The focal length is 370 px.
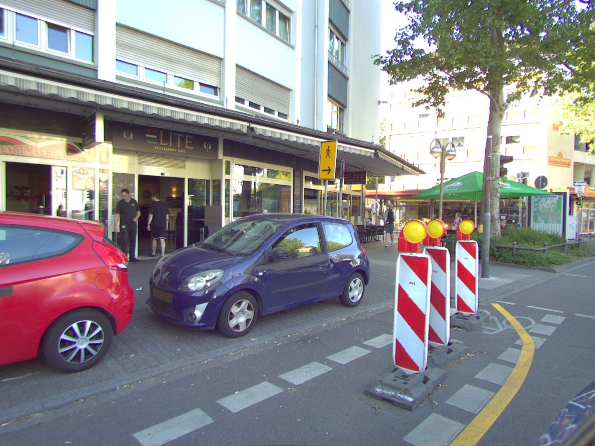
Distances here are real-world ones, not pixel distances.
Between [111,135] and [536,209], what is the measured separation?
16750 millimetres

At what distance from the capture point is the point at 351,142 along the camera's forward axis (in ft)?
38.9

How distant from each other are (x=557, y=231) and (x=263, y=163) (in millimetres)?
11255

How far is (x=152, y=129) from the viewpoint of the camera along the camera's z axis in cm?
951

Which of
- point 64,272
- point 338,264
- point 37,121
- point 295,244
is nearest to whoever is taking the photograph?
point 64,272

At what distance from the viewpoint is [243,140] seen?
11509mm

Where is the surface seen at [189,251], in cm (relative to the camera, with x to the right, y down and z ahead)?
(-148, 38, 499)

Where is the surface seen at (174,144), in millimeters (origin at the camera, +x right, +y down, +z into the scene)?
(-3359, -2065, 9909)

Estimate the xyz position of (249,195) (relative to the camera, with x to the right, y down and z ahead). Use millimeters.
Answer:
(-2640, -1449, 20200)

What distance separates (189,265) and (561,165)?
115 feet

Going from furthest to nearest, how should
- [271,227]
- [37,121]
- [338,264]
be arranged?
[37,121] > [338,264] > [271,227]

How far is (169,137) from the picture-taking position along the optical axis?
9826mm

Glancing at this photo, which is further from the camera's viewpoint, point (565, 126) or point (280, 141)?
point (565, 126)

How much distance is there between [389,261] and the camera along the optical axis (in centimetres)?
1123

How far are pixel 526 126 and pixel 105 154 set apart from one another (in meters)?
32.0

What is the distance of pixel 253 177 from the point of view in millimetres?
12034

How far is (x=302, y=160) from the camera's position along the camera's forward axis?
14508mm

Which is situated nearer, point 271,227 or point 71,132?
point 271,227

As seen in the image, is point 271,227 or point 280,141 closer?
point 271,227

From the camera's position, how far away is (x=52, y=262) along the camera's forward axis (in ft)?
10.7

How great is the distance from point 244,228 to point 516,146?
3195cm

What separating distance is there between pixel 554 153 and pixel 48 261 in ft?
117

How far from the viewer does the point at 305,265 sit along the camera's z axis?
5.29 meters
